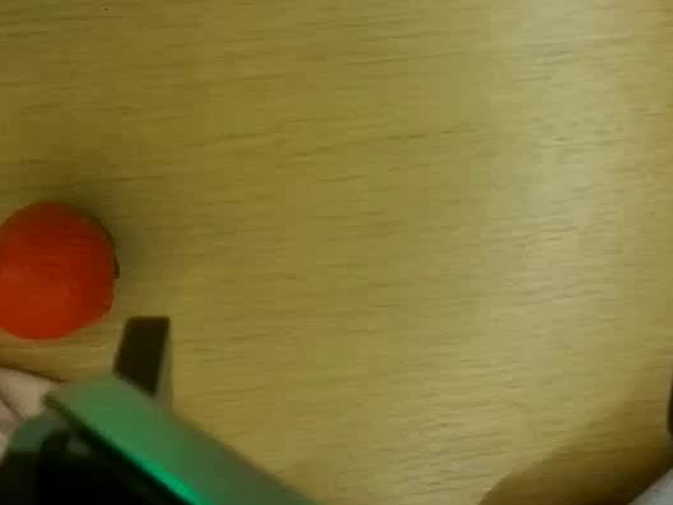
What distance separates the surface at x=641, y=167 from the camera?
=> roughly 0.344 meters
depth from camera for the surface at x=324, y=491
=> roughly 0.364 meters
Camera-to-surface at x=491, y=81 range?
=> roughly 0.328 meters
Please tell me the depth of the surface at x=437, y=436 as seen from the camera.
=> roughly 0.364 meters
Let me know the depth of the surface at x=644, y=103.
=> roughly 0.338 meters
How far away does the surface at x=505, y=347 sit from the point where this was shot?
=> roughly 0.357 meters
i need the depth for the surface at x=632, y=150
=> roughly 0.342 meters
